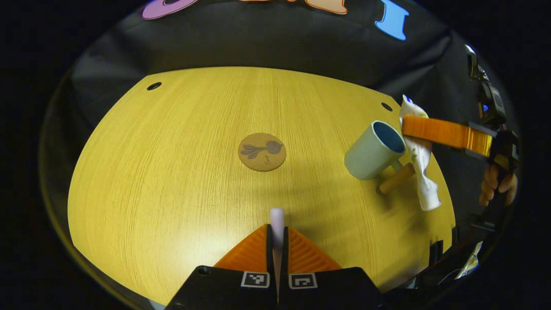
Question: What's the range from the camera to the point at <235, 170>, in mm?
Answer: about 238 mm

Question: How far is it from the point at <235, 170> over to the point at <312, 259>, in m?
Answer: about 0.182 m

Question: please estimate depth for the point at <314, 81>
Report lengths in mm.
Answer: about 467 mm

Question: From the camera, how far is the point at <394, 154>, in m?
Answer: about 0.184 m

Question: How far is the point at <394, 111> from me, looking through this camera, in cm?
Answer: about 48.1 cm

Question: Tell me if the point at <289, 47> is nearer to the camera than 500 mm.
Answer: yes

